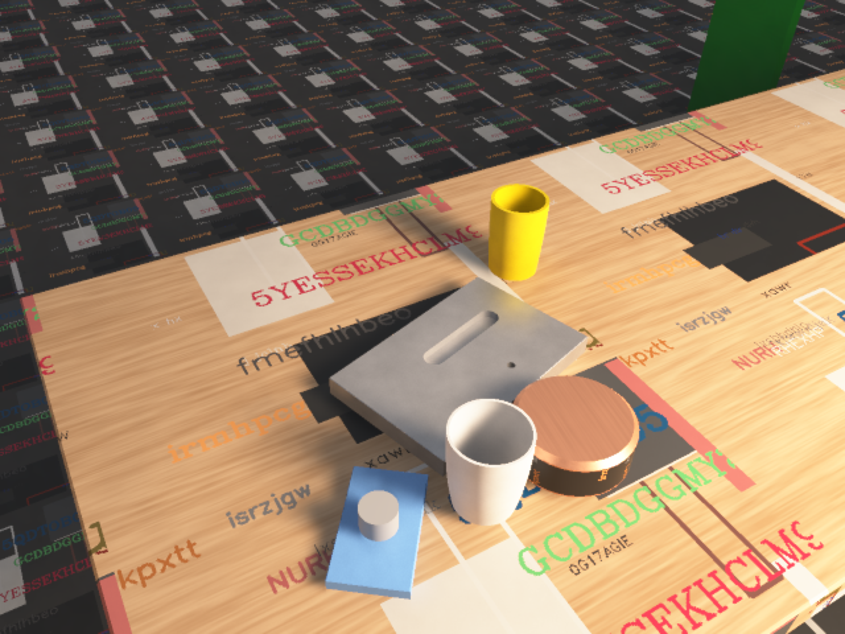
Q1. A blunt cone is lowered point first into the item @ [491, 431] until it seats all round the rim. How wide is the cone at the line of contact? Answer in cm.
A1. 5.0

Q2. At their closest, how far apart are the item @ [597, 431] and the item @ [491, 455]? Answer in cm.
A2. 0.6

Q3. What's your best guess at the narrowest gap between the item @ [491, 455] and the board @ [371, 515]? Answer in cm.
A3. 1.5

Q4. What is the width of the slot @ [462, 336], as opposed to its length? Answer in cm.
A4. 1.7

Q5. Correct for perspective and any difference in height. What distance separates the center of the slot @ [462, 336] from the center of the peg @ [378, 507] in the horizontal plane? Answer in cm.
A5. 17.6

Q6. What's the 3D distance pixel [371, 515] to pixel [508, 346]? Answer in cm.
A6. 18.9

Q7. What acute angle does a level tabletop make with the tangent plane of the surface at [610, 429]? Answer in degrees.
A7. 0

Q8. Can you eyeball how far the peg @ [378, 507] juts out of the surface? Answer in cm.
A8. 1.7

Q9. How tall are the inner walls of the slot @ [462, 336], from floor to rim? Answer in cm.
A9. 0.7

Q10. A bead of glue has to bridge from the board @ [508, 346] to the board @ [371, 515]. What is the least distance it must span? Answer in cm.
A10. 1.0

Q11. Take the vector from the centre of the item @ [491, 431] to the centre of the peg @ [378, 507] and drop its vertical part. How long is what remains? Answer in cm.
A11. 7.2

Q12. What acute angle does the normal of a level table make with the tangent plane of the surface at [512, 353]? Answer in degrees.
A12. 90

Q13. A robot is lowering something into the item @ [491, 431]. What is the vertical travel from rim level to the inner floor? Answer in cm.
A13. 6.2

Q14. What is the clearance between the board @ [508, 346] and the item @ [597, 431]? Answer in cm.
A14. 0.5

